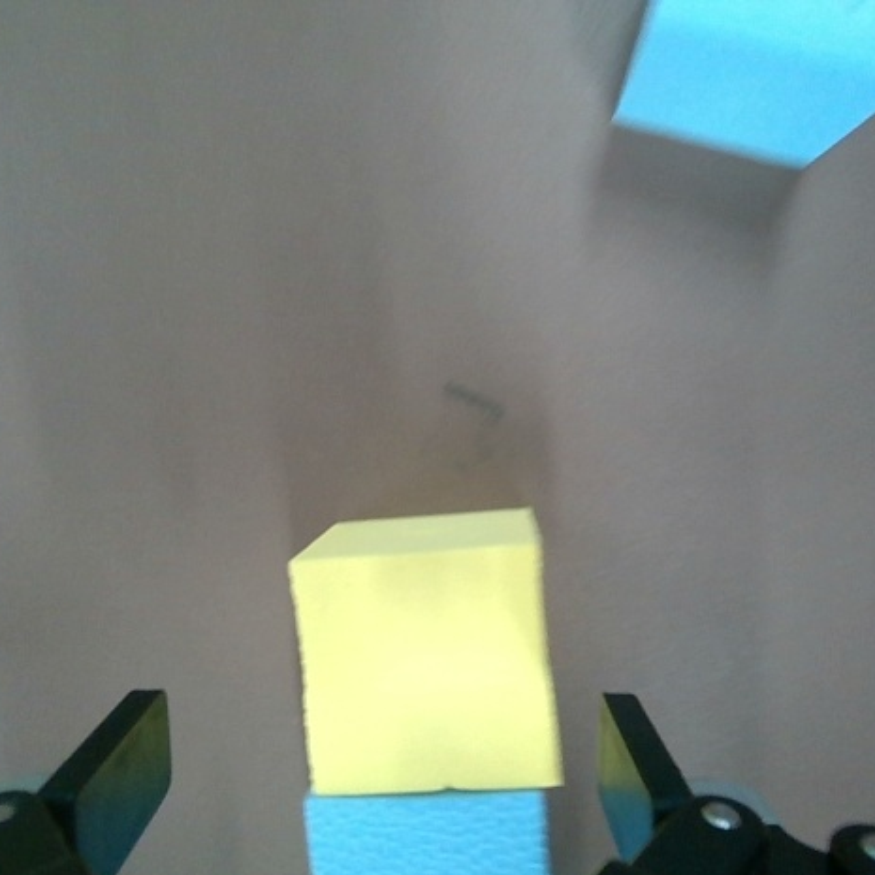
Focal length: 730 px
Query: Suppose a toy car drives from the light blue block at (764, 79) straight to the photo's right side. Does it have to cross the middle of the photo?
Result: no
Query: Rotate this image 180 degrees: would the yellow foam cube at (420, 610) then appear higher than the light blue block at (764, 79)?
Result: yes
Query: If this image loads line by line from the top down, which of the yellow foam cube at (420, 610) or the light blue block at (764, 79) appears on screen first?
Result: the light blue block
Query: If a tag for the gripper must sit beside it facing away from the light blue block at (764, 79), should it go on the gripper's left or right side?
Result: left
